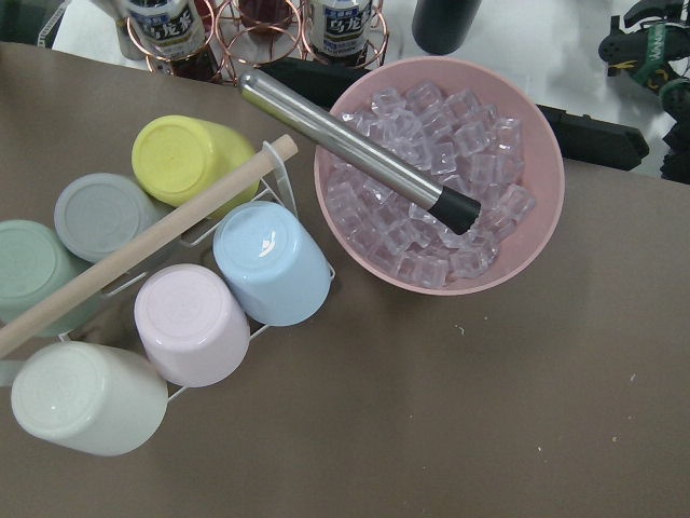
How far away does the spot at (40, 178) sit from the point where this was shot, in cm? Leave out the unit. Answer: 47.6
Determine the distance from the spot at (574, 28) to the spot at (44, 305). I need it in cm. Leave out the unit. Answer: 68.1
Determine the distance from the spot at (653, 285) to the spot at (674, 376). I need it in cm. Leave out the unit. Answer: 8.6
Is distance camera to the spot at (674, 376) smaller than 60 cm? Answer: Yes
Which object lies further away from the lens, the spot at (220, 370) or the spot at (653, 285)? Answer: spot at (653, 285)
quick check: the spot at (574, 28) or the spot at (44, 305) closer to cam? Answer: spot at (44, 305)
